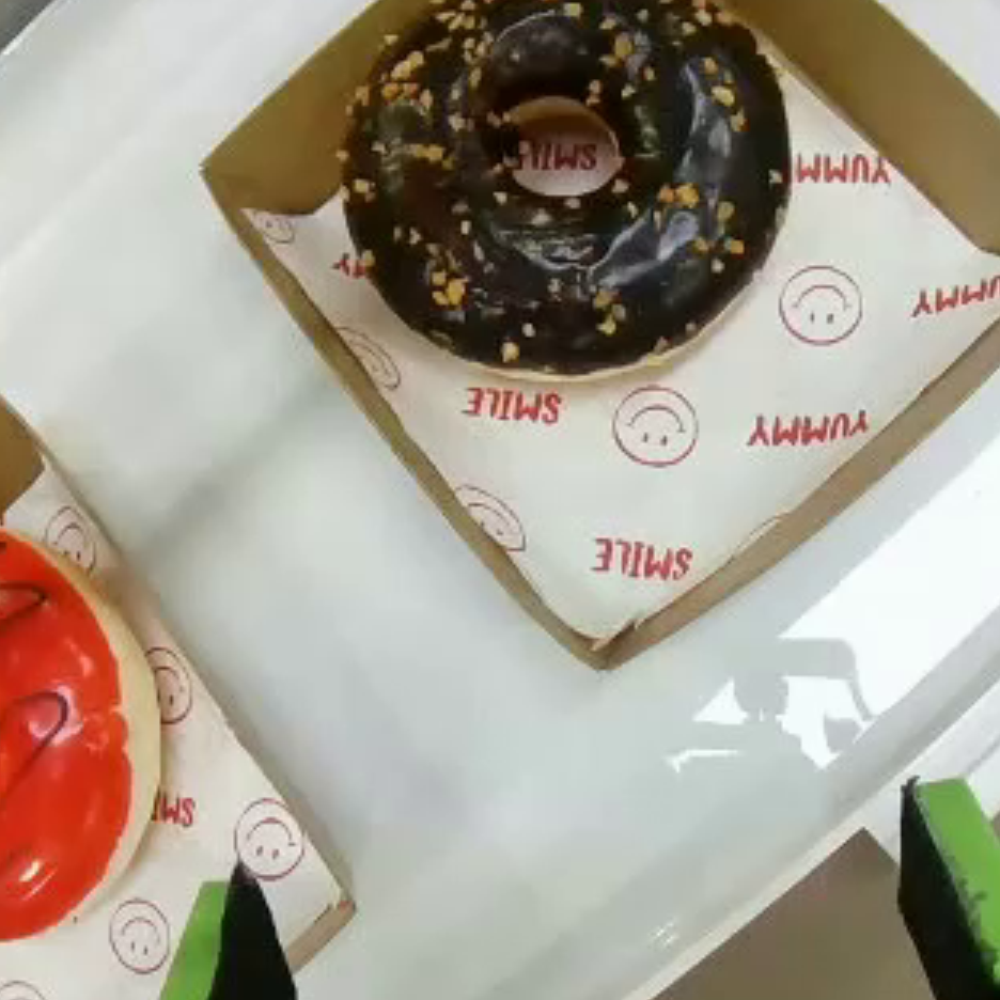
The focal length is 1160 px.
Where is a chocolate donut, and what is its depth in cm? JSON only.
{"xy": [600, 280], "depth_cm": 21.8}
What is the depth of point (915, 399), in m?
0.224
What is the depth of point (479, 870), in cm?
23.7
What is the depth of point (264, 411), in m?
0.263
